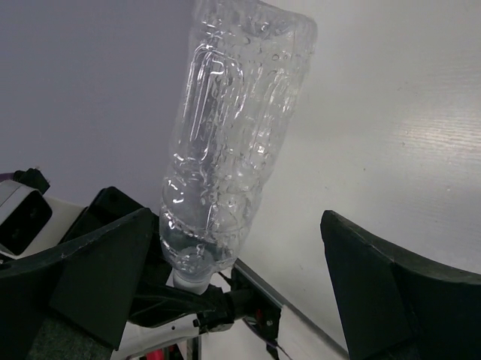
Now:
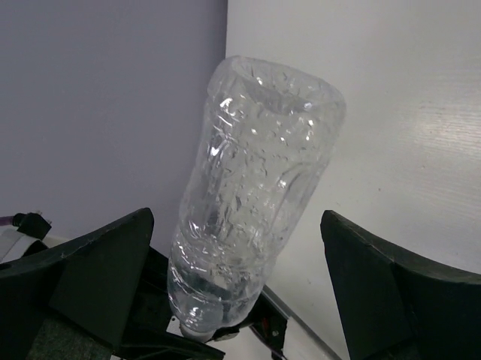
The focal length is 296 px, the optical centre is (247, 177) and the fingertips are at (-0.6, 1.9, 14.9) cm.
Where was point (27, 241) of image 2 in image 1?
[26, 190]
